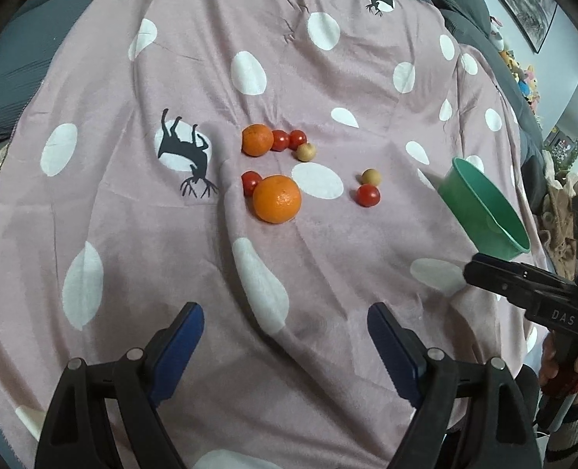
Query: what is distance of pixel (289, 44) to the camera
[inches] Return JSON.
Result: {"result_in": 11.4}
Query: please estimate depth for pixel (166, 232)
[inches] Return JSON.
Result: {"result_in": 7.2}
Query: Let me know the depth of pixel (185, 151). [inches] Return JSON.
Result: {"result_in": 8.6}
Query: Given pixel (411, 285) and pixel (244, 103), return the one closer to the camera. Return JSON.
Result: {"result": "pixel (411, 285)"}
